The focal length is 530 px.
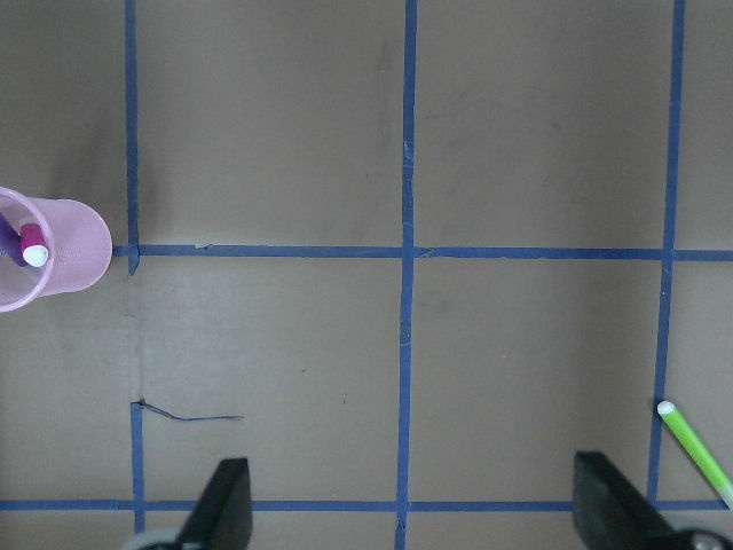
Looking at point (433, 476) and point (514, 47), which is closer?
point (514, 47)

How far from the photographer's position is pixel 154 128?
0.467m

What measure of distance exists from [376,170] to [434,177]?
5.3 centimetres

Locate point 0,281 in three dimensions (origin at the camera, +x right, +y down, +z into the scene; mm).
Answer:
(-278, 3, 401)

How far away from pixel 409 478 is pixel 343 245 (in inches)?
8.99

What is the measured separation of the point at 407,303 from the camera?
486mm

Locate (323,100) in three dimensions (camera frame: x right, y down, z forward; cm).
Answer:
(-3.9, -15.5, 46.7)

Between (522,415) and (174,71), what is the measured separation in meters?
0.442

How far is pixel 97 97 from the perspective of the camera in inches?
18.25

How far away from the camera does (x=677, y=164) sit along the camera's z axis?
478 mm

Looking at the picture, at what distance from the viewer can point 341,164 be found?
18.63 inches

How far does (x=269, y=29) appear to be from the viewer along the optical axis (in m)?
0.461

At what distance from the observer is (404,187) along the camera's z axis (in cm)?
47.6

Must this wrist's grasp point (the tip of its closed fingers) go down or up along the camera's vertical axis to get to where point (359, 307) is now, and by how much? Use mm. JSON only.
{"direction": "up", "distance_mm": 30}

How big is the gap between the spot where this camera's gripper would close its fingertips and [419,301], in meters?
0.330

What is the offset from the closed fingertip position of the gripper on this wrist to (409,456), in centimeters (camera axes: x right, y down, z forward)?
(2.7, 11.1, 34.0)

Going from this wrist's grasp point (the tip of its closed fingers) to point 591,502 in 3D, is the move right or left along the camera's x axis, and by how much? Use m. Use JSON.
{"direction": "right", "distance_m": 0.044}

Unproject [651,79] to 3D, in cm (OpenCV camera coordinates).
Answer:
(25.2, -17.5, 47.1)

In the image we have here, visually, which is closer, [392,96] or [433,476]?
[392,96]

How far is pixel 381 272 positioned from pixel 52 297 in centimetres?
29.9

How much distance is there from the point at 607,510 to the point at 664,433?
1.469 feet

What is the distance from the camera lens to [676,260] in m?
0.486

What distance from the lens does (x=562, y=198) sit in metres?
0.480

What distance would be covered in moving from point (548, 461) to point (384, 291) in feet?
0.737
